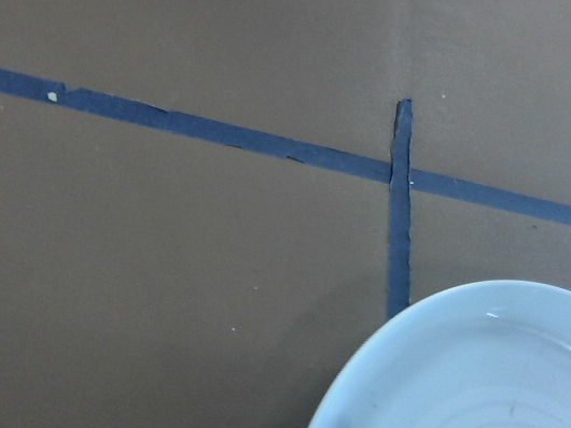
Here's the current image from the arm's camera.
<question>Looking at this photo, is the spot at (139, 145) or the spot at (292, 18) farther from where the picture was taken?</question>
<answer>That would be the spot at (292, 18).</answer>
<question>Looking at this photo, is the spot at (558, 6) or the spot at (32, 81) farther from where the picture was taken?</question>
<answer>That would be the spot at (558, 6).</answer>
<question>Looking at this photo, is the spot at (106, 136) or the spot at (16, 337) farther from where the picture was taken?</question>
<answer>That would be the spot at (106, 136).</answer>
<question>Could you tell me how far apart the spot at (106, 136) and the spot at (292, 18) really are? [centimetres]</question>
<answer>Roughly 10.2 centimeters in a straight line.</answer>
